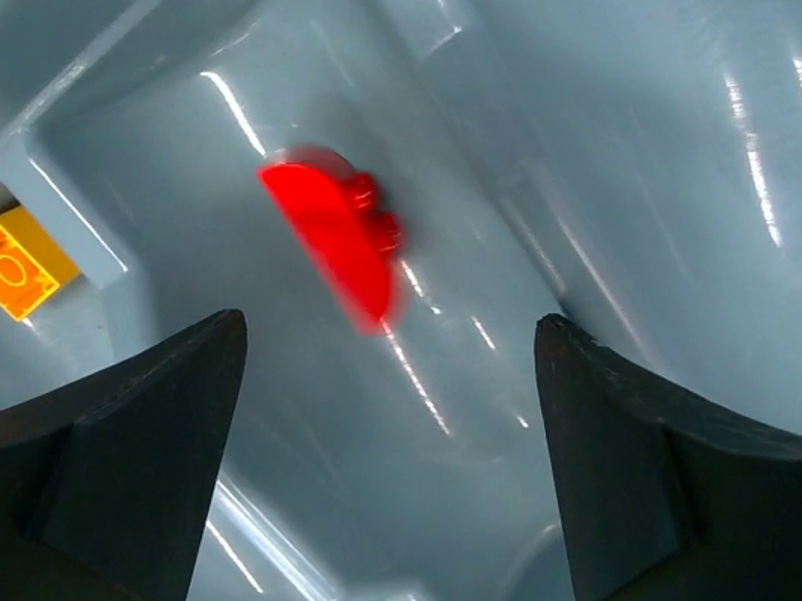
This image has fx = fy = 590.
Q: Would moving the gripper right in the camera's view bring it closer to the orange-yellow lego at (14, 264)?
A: no
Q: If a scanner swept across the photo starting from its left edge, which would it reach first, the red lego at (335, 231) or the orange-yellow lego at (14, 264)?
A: the orange-yellow lego
